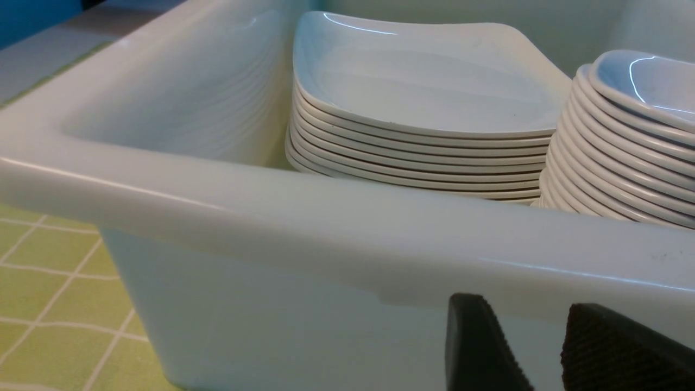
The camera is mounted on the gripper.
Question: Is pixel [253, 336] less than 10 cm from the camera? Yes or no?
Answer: No

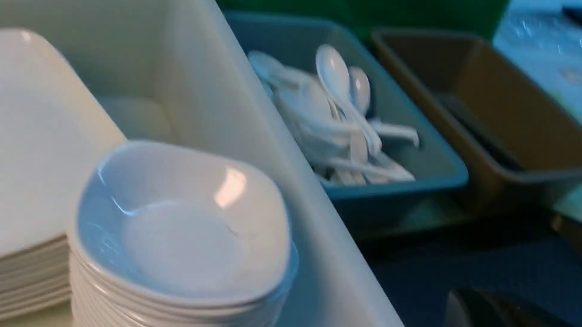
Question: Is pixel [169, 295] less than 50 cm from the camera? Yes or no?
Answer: Yes

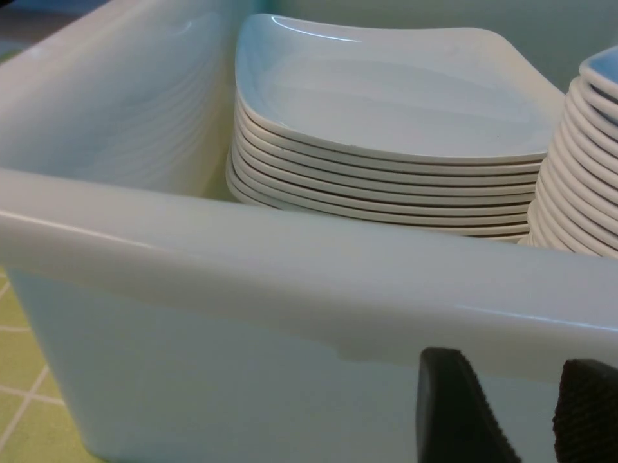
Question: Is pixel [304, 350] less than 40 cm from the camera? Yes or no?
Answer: Yes

